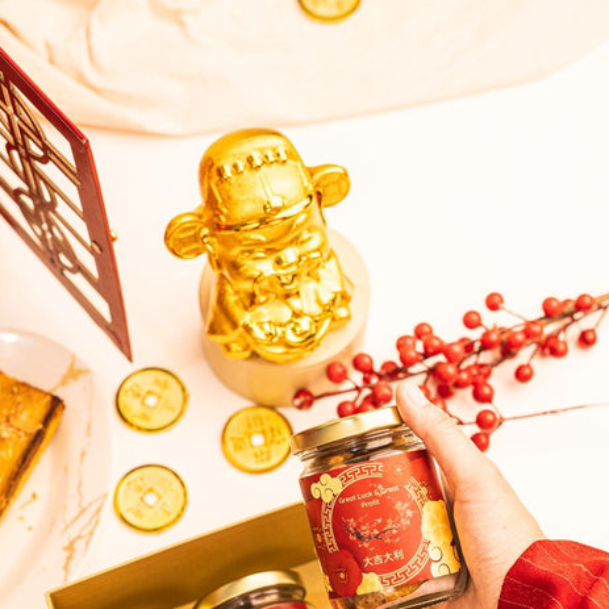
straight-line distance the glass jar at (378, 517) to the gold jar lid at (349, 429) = 5.0 cm
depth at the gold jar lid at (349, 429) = 73.3 cm
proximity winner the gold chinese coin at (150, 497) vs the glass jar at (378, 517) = the glass jar
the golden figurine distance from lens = 79.7 cm
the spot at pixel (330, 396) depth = 92.1 cm
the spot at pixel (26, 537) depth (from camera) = 90.3 cm
